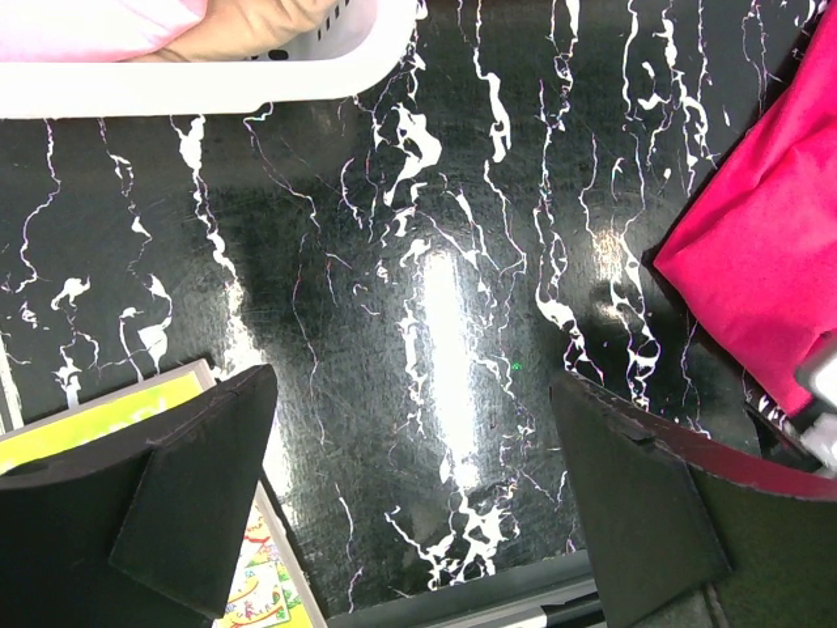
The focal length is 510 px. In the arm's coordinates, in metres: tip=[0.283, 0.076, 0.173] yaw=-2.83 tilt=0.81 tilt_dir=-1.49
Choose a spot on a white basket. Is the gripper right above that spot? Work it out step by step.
White basket: at (128, 85)
Spot straight below the gripper: (355, 328)
Gap right in the picture ≈ -0.089 m
Gap up in the picture ≈ 0.096 m
Picture right, in the arm's axes = (cos(yaw), sin(yaw)) = (cos(-2.83), sin(-2.83)) = (-0.952, -0.307)
Picture up, in the arm's axes = (-sin(yaw), cos(yaw)) = (0.307, -0.952)
Move = gap right · picture right + gap up · picture up = -0.089 · (-0.952, -0.307) + 0.096 · (0.307, -0.952) = (0.114, -0.064) m
Target = tip + move = (0.283, 0.076) + (0.114, -0.064) = (0.397, 0.012) m
Distance to move = √(0.114² + (-0.064)²) = 0.131 m
Lined up (within 0.02 m)? 0.131 ≥ 0.02, so no
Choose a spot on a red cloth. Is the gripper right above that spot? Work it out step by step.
Red cloth: at (748, 258)
Spot straight below the gripper: (355, 328)
Gap right in the picture ≈ 0.263 m
Gap up in the picture ≈ 0.046 m
Picture right, in the arm's axes = (cos(yaw), sin(yaw)) = (cos(-2.83), sin(-2.83)) = (-0.952, -0.307)
Picture up, in the arm's axes = (-sin(yaw), cos(yaw)) = (0.307, -0.952)
Move = gap right · picture right + gap up · picture up = 0.263 · (-0.952, -0.307) + 0.046 · (0.307, -0.952) = (-0.236, -0.125) m
Target = tip + move = (0.283, 0.076) + (-0.236, -0.125) = (0.047, -0.049) m
Distance to move = √((-0.236)² + (-0.125)²) = 0.267 m
Lined up (within 0.02 m)? 0.267 ≥ 0.02, so no
